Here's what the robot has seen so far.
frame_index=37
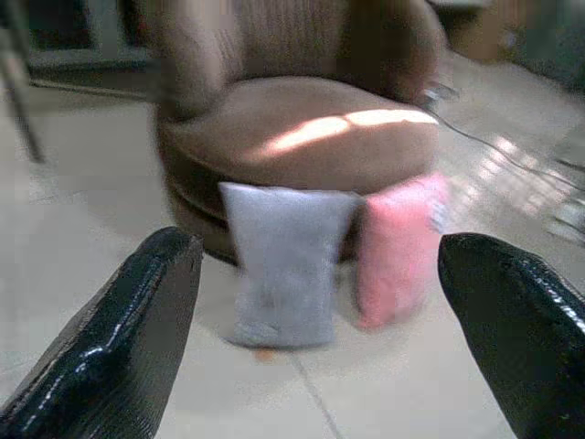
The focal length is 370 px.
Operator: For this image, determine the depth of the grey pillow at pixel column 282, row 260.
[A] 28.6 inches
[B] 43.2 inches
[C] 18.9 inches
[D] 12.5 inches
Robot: A
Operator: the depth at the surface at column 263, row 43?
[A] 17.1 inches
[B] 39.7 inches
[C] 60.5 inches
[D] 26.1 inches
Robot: B
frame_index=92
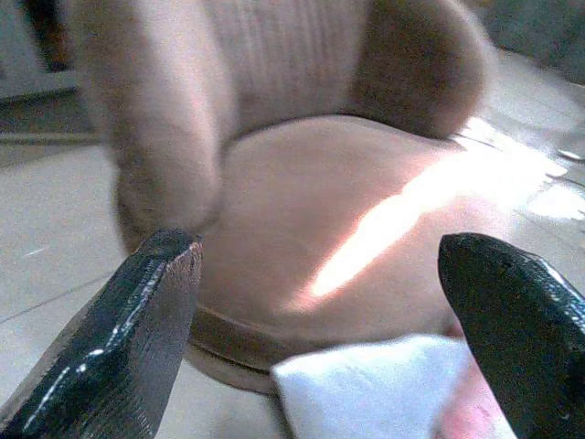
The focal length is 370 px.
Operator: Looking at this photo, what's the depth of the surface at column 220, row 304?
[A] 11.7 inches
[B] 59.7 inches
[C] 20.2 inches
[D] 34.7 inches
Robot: C
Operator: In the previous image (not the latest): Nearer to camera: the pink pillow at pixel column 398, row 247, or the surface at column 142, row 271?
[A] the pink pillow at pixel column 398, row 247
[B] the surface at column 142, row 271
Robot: B
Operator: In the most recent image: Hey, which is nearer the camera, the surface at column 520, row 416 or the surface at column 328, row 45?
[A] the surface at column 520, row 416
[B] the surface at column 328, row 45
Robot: A
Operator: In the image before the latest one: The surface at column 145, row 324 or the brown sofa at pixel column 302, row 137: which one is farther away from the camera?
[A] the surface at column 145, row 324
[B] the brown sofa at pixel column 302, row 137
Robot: B
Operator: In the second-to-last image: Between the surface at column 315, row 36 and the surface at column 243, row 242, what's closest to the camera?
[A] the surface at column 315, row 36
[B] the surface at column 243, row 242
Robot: B
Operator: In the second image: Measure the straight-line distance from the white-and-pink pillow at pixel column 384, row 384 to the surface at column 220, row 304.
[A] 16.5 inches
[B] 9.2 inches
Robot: B
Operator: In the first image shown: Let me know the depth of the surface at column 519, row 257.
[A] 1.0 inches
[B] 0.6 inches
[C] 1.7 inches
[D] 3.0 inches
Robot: D
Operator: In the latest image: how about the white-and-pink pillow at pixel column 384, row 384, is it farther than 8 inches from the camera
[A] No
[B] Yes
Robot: B
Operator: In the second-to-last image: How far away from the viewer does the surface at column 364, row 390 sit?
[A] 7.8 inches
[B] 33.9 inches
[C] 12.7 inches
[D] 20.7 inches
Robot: B
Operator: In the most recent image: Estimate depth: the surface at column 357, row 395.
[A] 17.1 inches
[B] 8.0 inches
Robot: A
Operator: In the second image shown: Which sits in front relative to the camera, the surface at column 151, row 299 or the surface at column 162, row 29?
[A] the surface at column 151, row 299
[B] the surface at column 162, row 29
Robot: A
